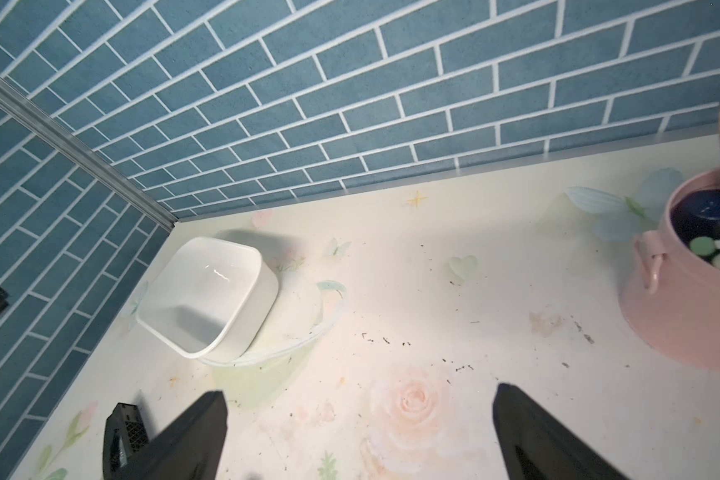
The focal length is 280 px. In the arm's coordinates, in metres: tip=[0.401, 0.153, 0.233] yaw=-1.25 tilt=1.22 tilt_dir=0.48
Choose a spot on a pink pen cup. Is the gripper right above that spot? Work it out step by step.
Pink pen cup: pixel (683, 301)
Spot straight below the gripper: (455, 465)
Gap right in the picture ≈ 0.187 m
Gap up in the picture ≈ 0.079 m
Picture right, in the arm's axes = (cos(yaw), sin(yaw)) = (cos(-1.25), sin(-1.25)) = (0.315, -0.949)
Picture up, in the arm's axes = (-sin(yaw), cos(yaw)) = (0.949, 0.315)
Move = gap right · picture right + gap up · picture up = 0.187 · (0.315, -0.949) + 0.079 · (0.949, 0.315) = (0.134, -0.153) m
Goal = tip + move = (0.401, 0.153) + (0.134, -0.153) = (0.535, 0.000) m
Distance to move = √(0.134² + (-0.153)²) = 0.203 m
Lined up (within 0.02 m)? 0.203 ≥ 0.02, so no
